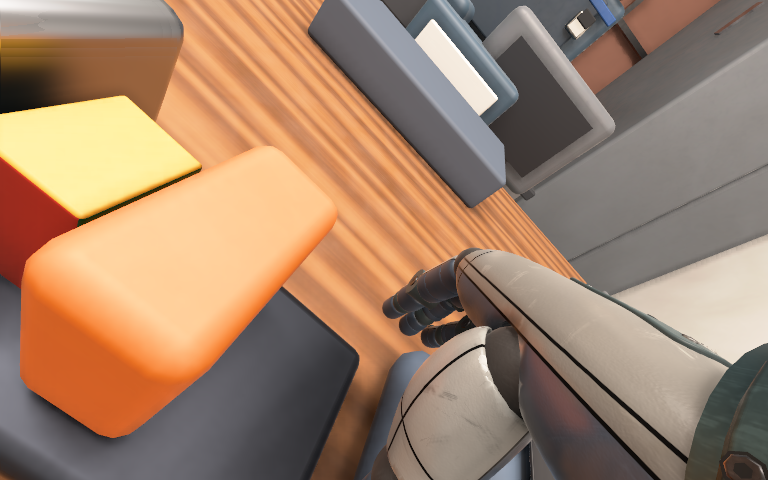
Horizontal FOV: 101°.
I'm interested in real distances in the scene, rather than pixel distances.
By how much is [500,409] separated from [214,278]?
0.270ft

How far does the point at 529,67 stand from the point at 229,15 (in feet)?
2.46

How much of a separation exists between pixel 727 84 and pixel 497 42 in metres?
1.08

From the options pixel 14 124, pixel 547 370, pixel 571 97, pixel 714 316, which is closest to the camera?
pixel 547 370

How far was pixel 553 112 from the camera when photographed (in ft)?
2.91

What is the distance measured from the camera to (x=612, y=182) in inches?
59.53

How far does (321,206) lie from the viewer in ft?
0.46

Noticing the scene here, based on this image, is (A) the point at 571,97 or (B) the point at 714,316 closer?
(A) the point at 571,97

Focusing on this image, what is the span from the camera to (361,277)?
0.33 metres

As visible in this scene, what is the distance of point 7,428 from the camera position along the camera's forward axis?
11.5 centimetres

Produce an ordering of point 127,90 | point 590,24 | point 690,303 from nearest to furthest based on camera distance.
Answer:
1. point 127,90
2. point 590,24
3. point 690,303

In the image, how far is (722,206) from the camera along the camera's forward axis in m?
1.43

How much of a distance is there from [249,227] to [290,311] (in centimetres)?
12.2

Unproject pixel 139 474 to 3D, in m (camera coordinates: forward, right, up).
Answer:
(0.131, -0.101, -0.097)

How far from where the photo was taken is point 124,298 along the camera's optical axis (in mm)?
75

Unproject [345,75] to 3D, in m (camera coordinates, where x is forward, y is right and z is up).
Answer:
(0.583, -0.071, 0.302)

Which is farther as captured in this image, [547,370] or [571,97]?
[571,97]

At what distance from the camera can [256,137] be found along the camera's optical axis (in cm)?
33.3

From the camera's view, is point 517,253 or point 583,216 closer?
point 517,253

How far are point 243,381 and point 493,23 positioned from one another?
5.005ft

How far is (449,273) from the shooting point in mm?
137

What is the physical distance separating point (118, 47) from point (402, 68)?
49.1cm

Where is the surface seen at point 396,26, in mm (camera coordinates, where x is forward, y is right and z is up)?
(672, 26, 452)
